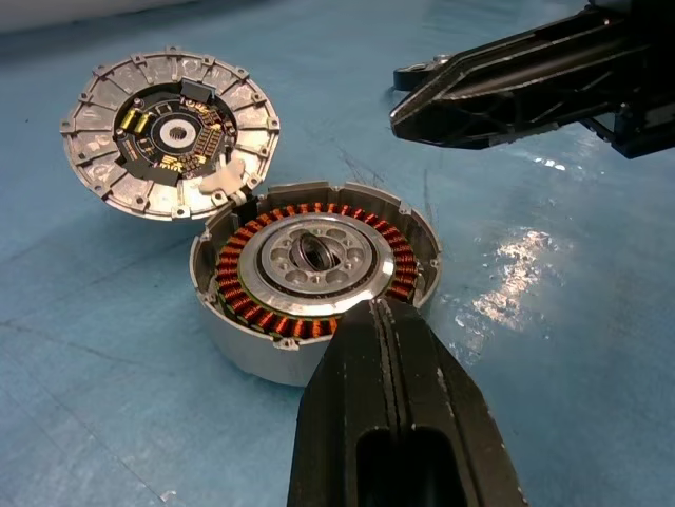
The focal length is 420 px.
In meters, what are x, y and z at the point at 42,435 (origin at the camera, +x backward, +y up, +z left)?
(-0.132, -0.057, 0.096)

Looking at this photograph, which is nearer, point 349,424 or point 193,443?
point 349,424

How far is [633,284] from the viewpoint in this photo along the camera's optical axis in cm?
19.8

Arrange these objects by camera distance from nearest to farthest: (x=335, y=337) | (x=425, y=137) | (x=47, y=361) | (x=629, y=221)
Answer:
(x=335, y=337), (x=425, y=137), (x=47, y=361), (x=629, y=221)

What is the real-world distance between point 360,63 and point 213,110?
25.8cm

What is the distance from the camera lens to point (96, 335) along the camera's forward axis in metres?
0.162

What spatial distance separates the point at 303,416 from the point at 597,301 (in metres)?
0.173

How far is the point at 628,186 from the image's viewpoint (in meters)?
0.264

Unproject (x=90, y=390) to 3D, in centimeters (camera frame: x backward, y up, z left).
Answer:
(-14.5, -4.6, 8.8)

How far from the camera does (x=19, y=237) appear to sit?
0.200 m

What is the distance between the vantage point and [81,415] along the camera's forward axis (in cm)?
13.8

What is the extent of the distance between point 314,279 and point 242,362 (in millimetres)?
39

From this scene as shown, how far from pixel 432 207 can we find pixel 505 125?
11.4 cm

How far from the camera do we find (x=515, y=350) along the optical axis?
0.547 ft

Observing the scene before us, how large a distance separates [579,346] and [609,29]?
4.61 inches

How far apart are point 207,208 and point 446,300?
4.36 inches

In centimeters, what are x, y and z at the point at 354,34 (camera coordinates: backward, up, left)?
(-47.3, 25.9, -1.8)

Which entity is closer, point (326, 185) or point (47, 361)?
point (47, 361)

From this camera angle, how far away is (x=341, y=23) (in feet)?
1.643

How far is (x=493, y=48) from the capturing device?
124mm

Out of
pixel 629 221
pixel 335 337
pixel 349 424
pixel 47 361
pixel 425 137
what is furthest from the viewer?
pixel 629 221

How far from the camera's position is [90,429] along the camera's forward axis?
5.31 inches
